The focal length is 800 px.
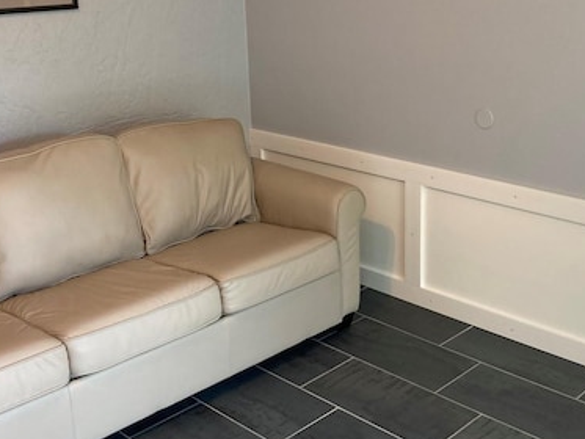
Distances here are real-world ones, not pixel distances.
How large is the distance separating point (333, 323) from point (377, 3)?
1261mm

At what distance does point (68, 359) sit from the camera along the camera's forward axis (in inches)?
90.3

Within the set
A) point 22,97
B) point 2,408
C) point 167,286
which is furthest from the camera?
point 22,97

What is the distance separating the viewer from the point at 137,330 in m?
2.43

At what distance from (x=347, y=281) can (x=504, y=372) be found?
0.66m

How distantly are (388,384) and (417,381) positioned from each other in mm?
104

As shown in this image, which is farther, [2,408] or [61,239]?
[61,239]

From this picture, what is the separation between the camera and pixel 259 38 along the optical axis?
3.66 meters

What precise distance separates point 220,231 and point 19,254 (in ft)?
2.60

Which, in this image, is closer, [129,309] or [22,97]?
[129,309]

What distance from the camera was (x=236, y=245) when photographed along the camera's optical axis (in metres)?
2.92

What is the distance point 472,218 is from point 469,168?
0.20 m

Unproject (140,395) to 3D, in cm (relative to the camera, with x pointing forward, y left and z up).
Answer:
(249, 46, -53)

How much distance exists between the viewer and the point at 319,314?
2991 mm

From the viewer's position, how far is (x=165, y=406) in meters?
2.59

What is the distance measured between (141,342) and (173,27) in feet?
5.10

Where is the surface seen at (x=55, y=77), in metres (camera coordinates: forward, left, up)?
(3.10, 0.91, 0.55)

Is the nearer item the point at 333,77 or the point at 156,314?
the point at 156,314

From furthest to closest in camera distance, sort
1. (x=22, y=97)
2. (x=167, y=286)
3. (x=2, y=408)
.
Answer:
(x=22, y=97), (x=167, y=286), (x=2, y=408)

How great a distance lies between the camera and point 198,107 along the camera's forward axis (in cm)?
362

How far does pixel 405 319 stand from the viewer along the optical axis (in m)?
3.24

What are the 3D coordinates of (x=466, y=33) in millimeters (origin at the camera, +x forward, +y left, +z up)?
(2855, -633, 676)

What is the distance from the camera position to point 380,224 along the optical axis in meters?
3.41
